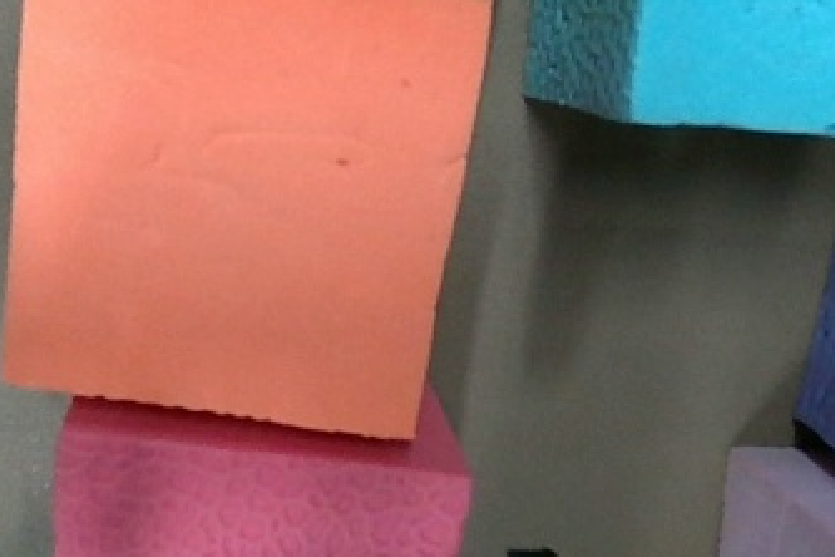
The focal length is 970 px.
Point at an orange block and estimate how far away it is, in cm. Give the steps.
Position in the image: (246, 124)
Edge pixels: (15, 152), (451, 216)
Span in the image = √((451 − 15)² + (216 − 152)²) = 441 px
True span ≈ 5.4 cm
Depth = focal length × true span ÷ span in the image = 970 × 5.4 ÷ 441 = 11.9 cm
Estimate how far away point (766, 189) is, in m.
0.190
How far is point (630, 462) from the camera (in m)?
0.200
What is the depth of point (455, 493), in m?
0.125
